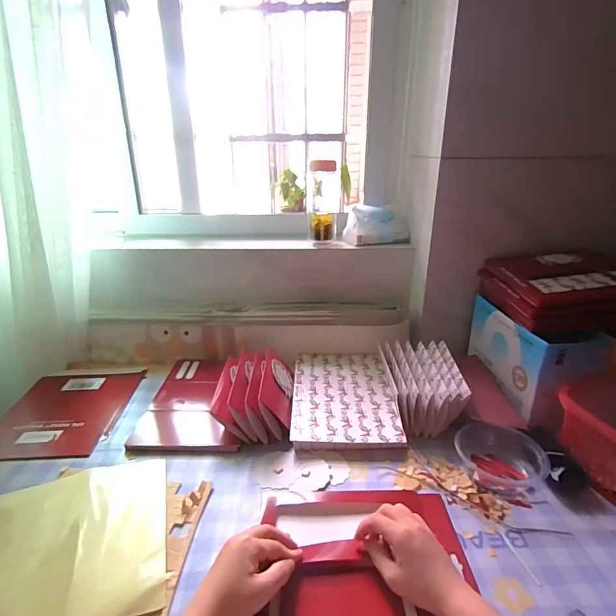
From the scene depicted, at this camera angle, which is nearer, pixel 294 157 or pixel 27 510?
pixel 27 510

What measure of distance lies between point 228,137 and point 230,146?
0.025 metres

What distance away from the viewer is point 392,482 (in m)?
0.545

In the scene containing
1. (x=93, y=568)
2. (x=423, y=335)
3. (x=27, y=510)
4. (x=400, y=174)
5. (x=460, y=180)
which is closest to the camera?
(x=93, y=568)

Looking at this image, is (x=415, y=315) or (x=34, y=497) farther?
(x=415, y=315)

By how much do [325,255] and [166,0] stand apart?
29.16 inches

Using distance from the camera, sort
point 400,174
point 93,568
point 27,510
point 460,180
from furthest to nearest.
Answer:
point 400,174, point 460,180, point 27,510, point 93,568

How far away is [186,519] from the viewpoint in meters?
0.490

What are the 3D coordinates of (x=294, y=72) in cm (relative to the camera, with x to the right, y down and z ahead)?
(-3.8, -67.3, 113.0)

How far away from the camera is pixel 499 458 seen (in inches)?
22.80

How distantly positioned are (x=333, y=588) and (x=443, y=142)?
68.2cm

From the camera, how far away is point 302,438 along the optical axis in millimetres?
596

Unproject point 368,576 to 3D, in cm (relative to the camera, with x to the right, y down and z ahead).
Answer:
(6.4, 28.5, 41.9)

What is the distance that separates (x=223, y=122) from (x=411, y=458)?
1030 millimetres

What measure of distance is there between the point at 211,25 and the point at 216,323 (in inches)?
32.67

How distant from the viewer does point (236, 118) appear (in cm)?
115.9

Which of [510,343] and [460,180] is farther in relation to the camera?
[460,180]

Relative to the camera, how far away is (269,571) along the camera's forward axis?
388mm

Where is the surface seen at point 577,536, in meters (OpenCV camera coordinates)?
(0.320, 0.272, 0.470)

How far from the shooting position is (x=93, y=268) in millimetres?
785

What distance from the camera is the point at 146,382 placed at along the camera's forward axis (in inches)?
30.57

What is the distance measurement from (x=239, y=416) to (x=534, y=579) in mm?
414

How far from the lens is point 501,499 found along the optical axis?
516mm
